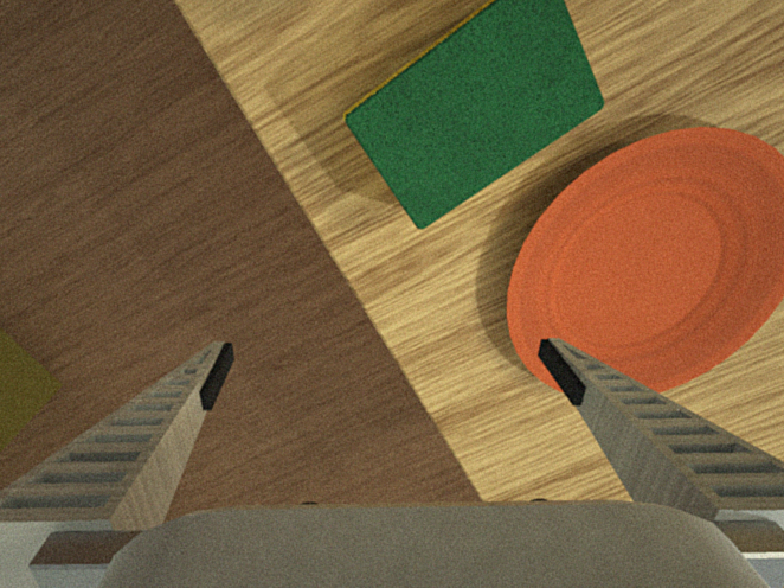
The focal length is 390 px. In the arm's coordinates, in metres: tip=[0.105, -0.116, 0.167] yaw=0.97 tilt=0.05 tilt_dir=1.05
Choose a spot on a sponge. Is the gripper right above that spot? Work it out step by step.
Sponge: at (479, 100)
Spot straight below the gripper: (361, 231)
Gap right in the image ≈ 0.050 m
Gap up in the image ≈ 0.073 m
Image right, in the arm's axes = (cos(yaw), sin(yaw)) = (cos(0.97), sin(0.97)) = (0.565, 0.825)
Image up, in the arm's axes = (-sin(yaw), cos(yaw)) = (-0.825, 0.565)
Move = gap right × image right + gap up × image up = 0.050 × (0.565, 0.825) + 0.073 × (-0.825, 0.565) = (-0.032, 0.082) m
Target = tip + move = (0.105, -0.116) + (-0.032, 0.082) = (0.073, -0.034) m
Length of the move = √((-0.032)² + 0.082²) = 0.088 m
Lined up (within 0.02 m)? 0.088 ≥ 0.02, so no
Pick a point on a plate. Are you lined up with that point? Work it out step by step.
Plate: at (656, 257)
Spot straight below the gripper: (361, 231)
Gap right in the image ≈ 0.189 m
Gap up in the image ≈ -0.021 m
Image right, in the arm's axes = (cos(yaw), sin(yaw)) = (cos(0.97), sin(0.97)) = (0.565, 0.825)
Image up, in the arm's axes = (-sin(yaw), cos(yaw)) = (-0.825, 0.565)
Move = gap right × image right + gap up × image up = 0.189 × (0.565, 0.825) + (-0.021) × (-0.825, 0.565) = (0.124, 0.144) m
Target = tip + move = (0.105, -0.116) + (0.124, 0.144) = (0.229, 0.028) m
Length of the move = √(0.124² + 0.144²) = 0.190 m
Lined up (within 0.02 m)? 0.190 ≥ 0.02, so no
